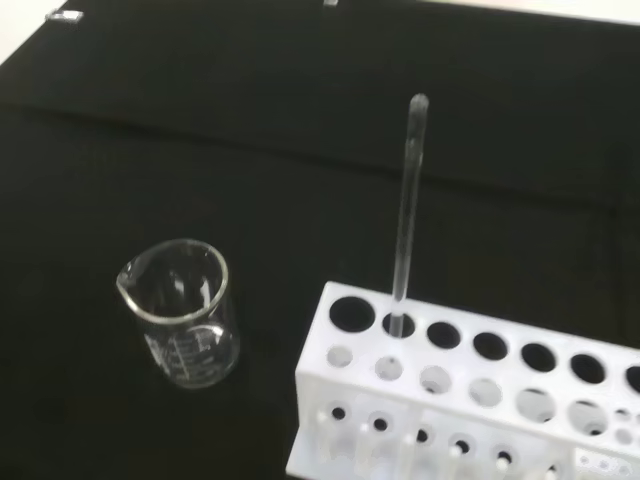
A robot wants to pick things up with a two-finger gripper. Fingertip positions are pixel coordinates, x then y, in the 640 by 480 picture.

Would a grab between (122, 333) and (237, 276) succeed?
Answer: Yes

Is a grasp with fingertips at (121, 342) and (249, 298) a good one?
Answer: Yes

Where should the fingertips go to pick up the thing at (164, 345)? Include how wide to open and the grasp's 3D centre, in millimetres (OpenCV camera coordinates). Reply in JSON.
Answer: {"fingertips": [[114, 326], [244, 285]], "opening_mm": 90, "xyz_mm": [-98, 45, 423]}

